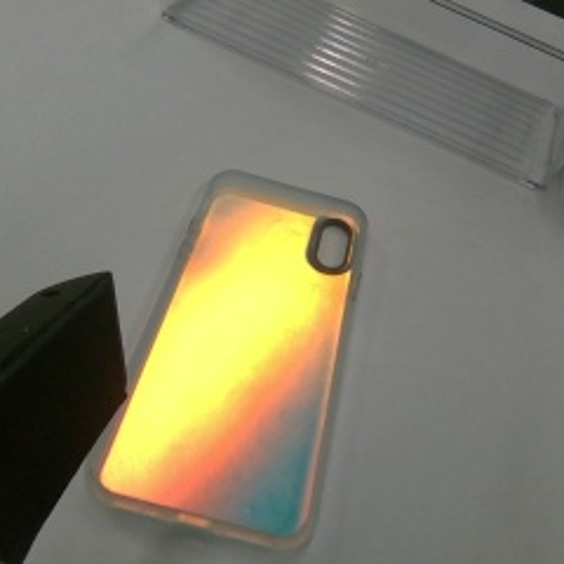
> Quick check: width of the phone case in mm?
75
